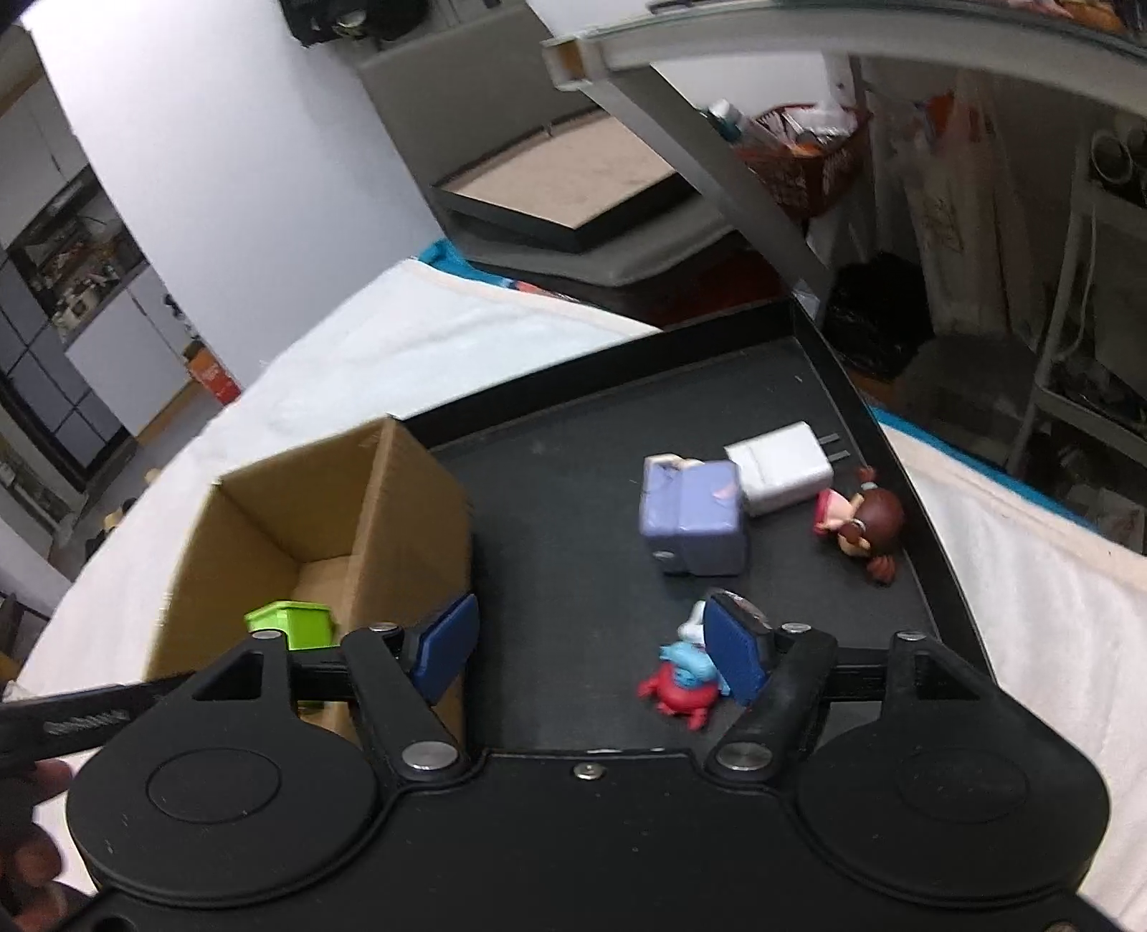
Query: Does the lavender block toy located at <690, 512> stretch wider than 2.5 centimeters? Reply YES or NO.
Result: YES
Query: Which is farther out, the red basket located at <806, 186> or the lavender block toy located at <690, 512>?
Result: Ranking the red basket located at <806, 186> and the lavender block toy located at <690, 512> by depth, the farther comes out as the red basket.
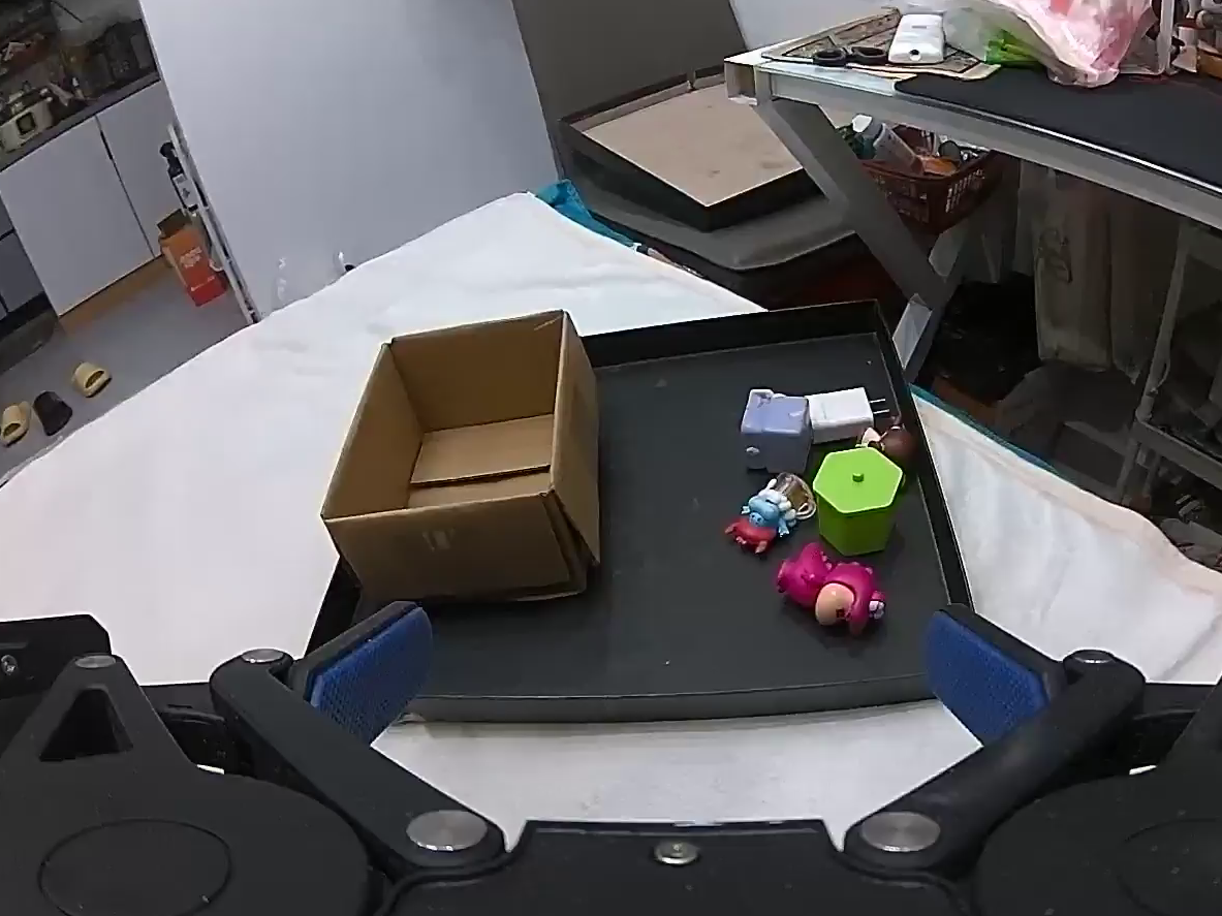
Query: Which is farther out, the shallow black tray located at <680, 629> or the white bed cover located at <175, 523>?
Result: Ranking the shallow black tray located at <680, 629> and the white bed cover located at <175, 523> by depth, the farther comes out as the white bed cover.
